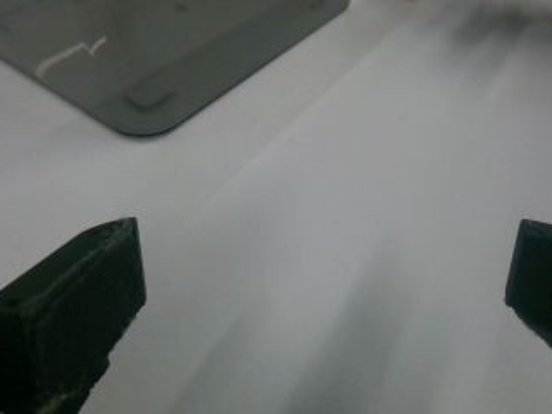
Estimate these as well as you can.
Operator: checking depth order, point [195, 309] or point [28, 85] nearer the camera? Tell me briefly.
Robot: Point [195, 309], it seems.
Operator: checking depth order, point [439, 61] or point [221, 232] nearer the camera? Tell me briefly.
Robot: Point [221, 232], it seems.
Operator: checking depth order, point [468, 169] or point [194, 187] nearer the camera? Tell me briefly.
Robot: Point [194, 187], it seems.
